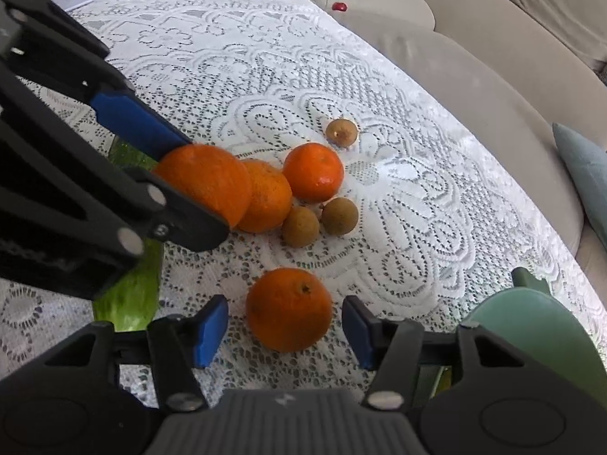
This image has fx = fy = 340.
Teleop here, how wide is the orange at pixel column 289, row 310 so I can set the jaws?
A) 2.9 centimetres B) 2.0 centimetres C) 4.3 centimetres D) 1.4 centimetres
C)
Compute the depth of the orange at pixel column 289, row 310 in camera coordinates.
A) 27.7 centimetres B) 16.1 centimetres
B)
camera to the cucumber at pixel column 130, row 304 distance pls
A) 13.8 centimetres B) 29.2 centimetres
A)
